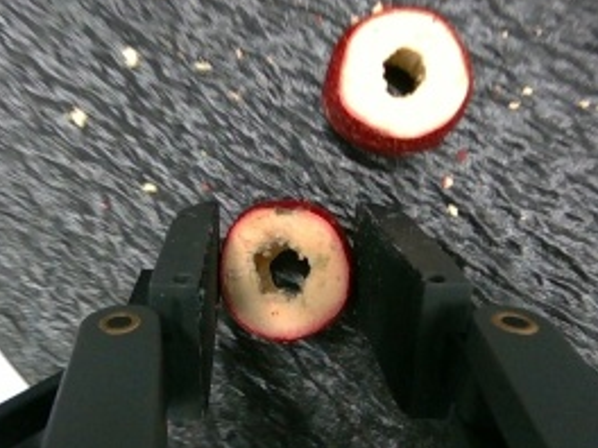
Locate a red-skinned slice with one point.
(286, 270)
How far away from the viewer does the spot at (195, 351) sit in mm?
Approximately 70 mm.
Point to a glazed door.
There isn't a glazed door in this view.
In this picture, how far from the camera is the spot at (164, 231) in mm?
Roughly 125 mm from the viewpoint.
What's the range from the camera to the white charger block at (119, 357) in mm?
I can't find the white charger block in this picture.
